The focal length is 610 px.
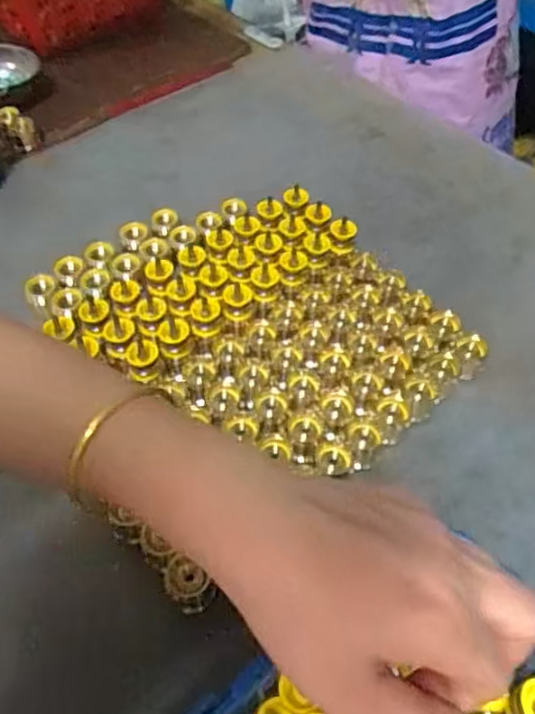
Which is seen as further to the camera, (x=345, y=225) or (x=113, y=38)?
(x=113, y=38)

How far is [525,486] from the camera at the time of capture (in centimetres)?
47.2

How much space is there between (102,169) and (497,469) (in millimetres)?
521

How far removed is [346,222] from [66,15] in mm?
528

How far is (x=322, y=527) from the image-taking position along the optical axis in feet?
0.759

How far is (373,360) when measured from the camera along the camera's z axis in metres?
0.512

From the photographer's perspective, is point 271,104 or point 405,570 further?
point 271,104

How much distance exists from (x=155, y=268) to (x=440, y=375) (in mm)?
259

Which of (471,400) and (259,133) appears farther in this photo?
(259,133)

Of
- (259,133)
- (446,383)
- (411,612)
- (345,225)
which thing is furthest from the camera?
(259,133)

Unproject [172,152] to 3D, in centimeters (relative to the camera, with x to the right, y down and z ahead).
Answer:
(-11.0, -23.8, 69.7)

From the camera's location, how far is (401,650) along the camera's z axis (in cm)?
21.2

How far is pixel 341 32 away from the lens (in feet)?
2.728

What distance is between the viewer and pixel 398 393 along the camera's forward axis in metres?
0.487

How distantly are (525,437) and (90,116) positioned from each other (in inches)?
24.94

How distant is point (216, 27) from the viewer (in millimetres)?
864

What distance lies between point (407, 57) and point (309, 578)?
74.2 centimetres

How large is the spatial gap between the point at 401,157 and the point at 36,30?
0.521 meters

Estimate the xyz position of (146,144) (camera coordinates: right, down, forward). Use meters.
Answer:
(-0.139, -0.245, 0.690)

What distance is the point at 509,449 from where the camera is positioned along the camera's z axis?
49.1 centimetres

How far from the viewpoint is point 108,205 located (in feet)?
2.264

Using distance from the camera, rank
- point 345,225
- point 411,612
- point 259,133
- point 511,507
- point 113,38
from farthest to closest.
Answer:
point 113,38 → point 259,133 → point 345,225 → point 511,507 → point 411,612

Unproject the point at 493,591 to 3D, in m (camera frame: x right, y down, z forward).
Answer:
(0.083, 0.085, 0.230)
